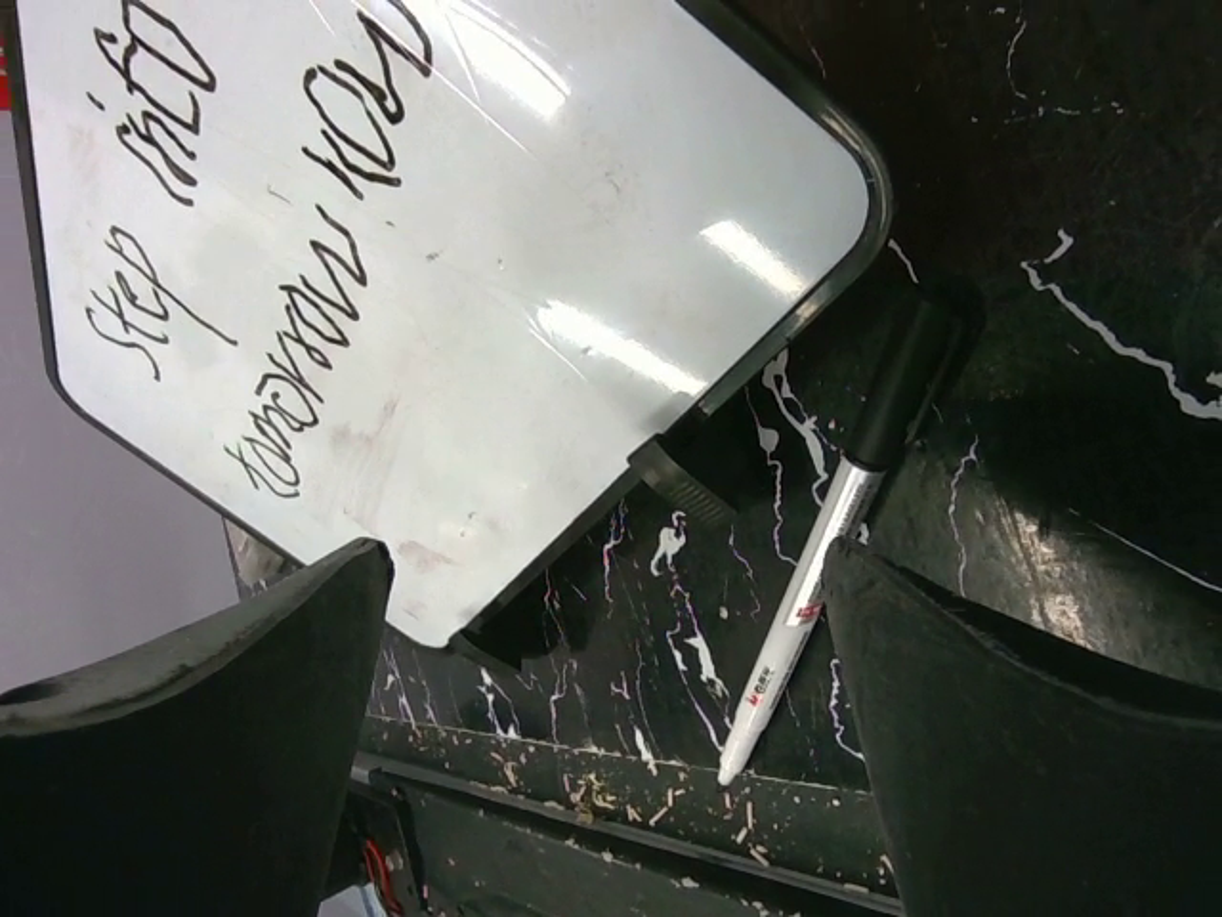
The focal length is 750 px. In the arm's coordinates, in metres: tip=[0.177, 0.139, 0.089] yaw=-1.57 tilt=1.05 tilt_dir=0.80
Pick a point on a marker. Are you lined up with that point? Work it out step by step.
Marker: at (923, 344)
Where the gripper would land if lowered vertically: (822, 505)
Gap right in the image ≈ 0.024 m
Gap up in the image ≈ 0.041 m
Image right, in the arm's axes = (cos(yaw), sin(yaw)) = (cos(-1.57), sin(-1.57)) = (0.001, -1.000)
Image up, in the arm's axes = (-sin(yaw), cos(yaw)) = (1.000, 0.001)
Move = gap right × image right + gap up × image up = 0.024 × (0.001, -1.000) + 0.041 × (1.000, 0.001) = (0.041, -0.024) m
New position = tip + move = (0.177, 0.139) + (0.041, -0.024) = (0.218, 0.115) m
Length of the move = √(0.041² + (-0.024)²) = 0.048 m
Lined up (within 0.02 m)? 0.048 ≥ 0.02, so no
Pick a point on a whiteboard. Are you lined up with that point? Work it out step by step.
Whiteboard: at (396, 262)
Where the gripper would land if lowered vertically: (822, 505)
Gap right in the image ≈ -0.085 m
Gap up in the image ≈ 0.061 m
Image right, in the arm's axes = (cos(yaw), sin(yaw)) = (cos(-1.57), sin(-1.57)) = (0.001, -1.000)
Image up, in the arm's axes = (-sin(yaw), cos(yaw)) = (1.000, 0.001)
Move = gap right × image right + gap up × image up = -0.085 × (0.001, -1.000) + 0.061 × (1.000, 0.001) = (0.061, 0.085) m
New position = tip + move = (0.177, 0.139) + (0.061, 0.085) = (0.238, 0.224) m
Length of the move = √(0.061² + 0.085²) = 0.105 m
Lined up (within 0.02 m)? 0.105 ≥ 0.02, so no
